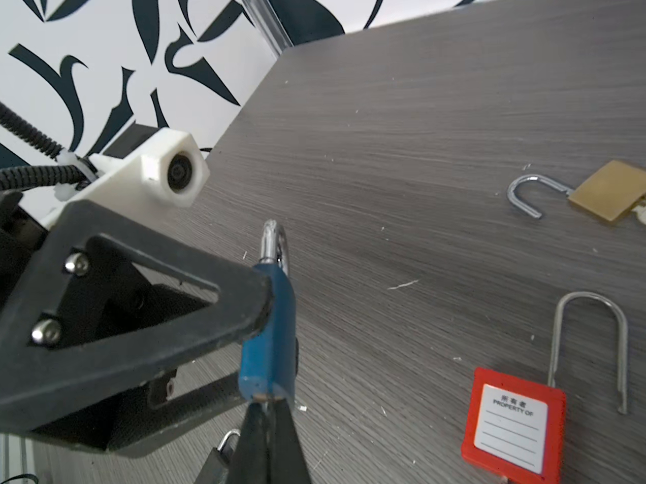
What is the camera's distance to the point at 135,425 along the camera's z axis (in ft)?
0.406

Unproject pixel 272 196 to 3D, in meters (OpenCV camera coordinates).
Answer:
(-0.066, -0.054, 0.424)

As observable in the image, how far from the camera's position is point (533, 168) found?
285mm

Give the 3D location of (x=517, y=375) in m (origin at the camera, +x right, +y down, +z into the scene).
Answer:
(0.109, 0.071, 0.222)

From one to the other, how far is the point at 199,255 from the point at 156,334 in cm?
2.5

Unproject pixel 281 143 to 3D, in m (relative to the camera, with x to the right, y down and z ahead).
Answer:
(-0.063, -0.132, 0.478)

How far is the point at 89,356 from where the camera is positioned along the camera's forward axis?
85 millimetres

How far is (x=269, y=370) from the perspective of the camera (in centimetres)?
9.7

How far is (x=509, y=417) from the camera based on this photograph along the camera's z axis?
195 millimetres

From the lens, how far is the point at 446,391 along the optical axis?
23.2cm

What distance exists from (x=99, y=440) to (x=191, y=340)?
0.069 m

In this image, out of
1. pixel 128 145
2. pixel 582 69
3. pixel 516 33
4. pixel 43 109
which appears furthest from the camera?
pixel 43 109

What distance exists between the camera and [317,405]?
0.862ft

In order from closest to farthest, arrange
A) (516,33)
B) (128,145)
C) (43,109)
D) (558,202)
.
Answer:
(128,145) < (558,202) < (516,33) < (43,109)

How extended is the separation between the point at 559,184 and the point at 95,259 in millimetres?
288

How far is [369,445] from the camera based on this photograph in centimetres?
23.5

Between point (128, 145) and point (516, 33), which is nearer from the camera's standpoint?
point (128, 145)

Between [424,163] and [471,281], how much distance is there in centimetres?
12.3

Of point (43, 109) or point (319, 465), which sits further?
point (43, 109)

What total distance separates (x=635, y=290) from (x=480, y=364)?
0.088 m

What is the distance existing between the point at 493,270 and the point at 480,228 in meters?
0.034

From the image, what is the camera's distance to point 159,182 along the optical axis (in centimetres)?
16.0

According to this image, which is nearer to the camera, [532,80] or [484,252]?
[484,252]
